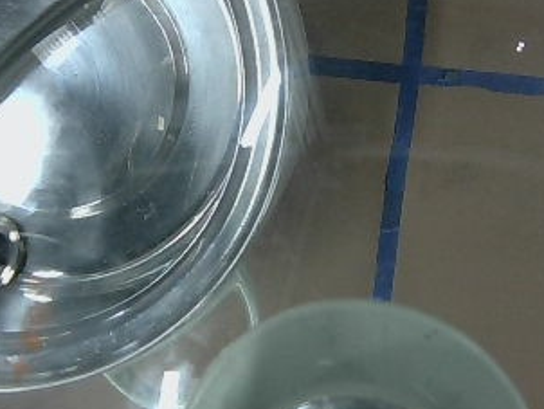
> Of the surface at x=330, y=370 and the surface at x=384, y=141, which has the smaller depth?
the surface at x=330, y=370
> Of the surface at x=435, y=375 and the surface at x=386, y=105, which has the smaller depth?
the surface at x=435, y=375
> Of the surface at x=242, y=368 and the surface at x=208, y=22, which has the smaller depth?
the surface at x=242, y=368
